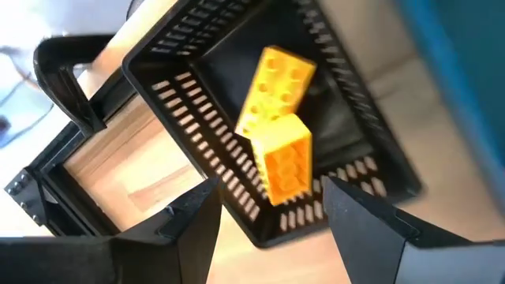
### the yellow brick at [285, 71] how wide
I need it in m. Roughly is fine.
0.03 meters

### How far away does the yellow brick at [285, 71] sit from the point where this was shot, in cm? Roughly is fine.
16 centimeters

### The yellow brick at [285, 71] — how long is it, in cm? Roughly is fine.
5 centimeters

